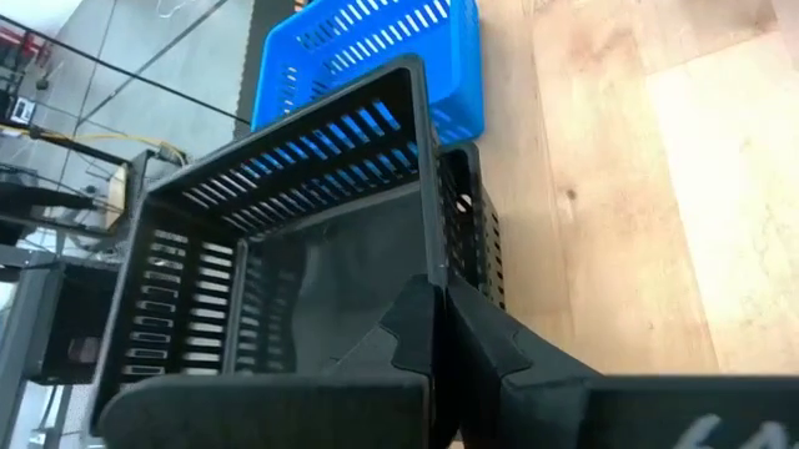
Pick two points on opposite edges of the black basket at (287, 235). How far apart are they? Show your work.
Real span ≈ 16.4 cm
Opposite edges: (114, 303), (478, 172)
Span in pixels = √((478 − 114)² + (303 − 172)²) = 387 px
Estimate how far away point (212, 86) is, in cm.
239.2
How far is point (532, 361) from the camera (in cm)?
6.3
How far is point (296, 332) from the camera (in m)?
0.186
